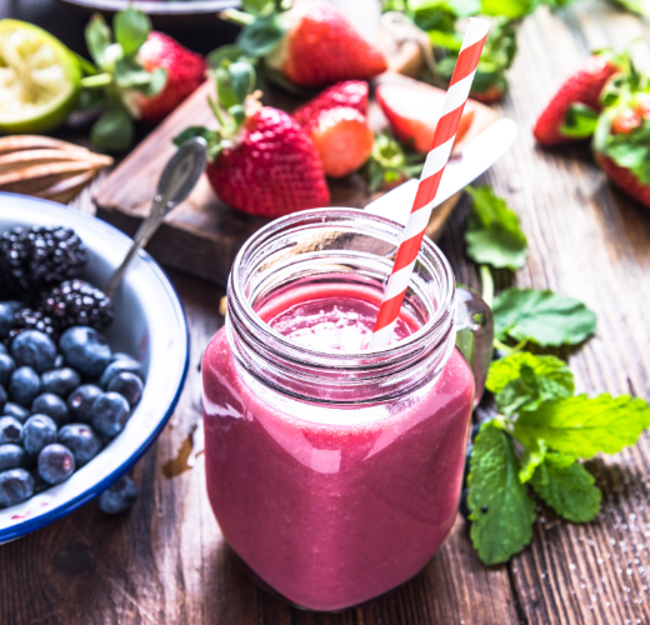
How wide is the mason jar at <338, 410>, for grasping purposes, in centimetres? 8.2
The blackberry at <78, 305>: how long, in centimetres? 2.6
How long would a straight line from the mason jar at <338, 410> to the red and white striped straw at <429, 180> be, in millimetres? 72
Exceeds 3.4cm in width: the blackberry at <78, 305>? no
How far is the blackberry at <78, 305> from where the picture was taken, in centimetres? 41.5
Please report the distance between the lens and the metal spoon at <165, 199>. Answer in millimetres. 460
